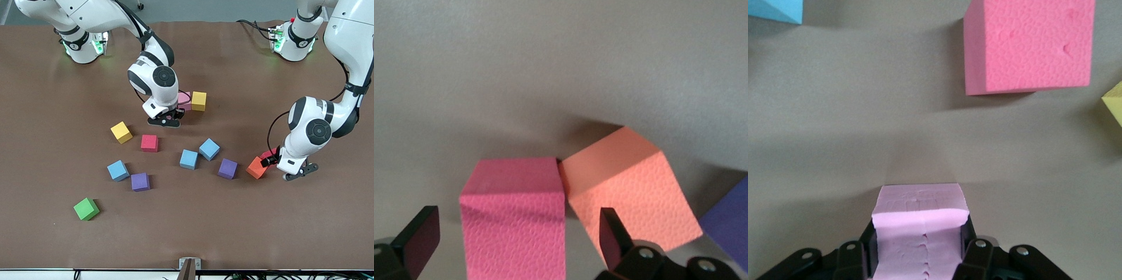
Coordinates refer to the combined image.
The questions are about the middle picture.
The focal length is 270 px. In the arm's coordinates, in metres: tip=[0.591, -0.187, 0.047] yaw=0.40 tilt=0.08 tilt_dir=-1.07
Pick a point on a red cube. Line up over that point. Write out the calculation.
Red cube: at (513, 229)
Going straight down, the gripper lands at: (519, 222)
Offset right in the picture: about -0.004 m
Offset up in the picture: about -0.001 m
Picture right, in the arm's axes = (cos(yaw), sin(yaw)) = (cos(0.40), sin(0.40)) = (0.921, 0.389)
Picture up, in the arm's axes = (-sin(yaw), cos(yaw)) = (-0.389, 0.921)
Move = offset right * picture right + offset up * picture up = -0.004 * (0.921, 0.389) + (-0.001) * (-0.389, 0.921) = (-0.003, -0.002) m
New position = tip + move = (0.591, -0.187) + (-0.003, -0.002) = (0.588, -0.189) m
Distance to move = sqrt((-0.003)^2 + (-0.002)^2) = 0.004 m
Lined up to begin with (within 0.02 m)? 0.004 < 0.02, so yes
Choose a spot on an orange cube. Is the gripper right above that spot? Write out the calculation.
Orange cube: at (632, 190)
Going straight down, the gripper lands at: (519, 222)
Offset right in the picture: about 0.065 m
Offset up in the picture: about 0.023 m
Picture right, in the arm's axes = (cos(yaw), sin(yaw)) = (cos(0.40), sin(0.40)) = (0.921, 0.389)
Picture up, in the arm's axes = (-sin(yaw), cos(yaw)) = (-0.389, 0.921)
Move = offset right * picture right + offset up * picture up = 0.065 * (0.921, 0.389) + 0.023 * (-0.389, 0.921) = (0.051, 0.046) m
New position = tip + move = (0.591, -0.187) + (0.051, 0.046) = (0.642, -0.141) m
Distance to move = sqrt(0.051^2 + 0.046^2) = 0.069 m
Lined up (within 0.02 m)? 0.069 >= 0.02, so no
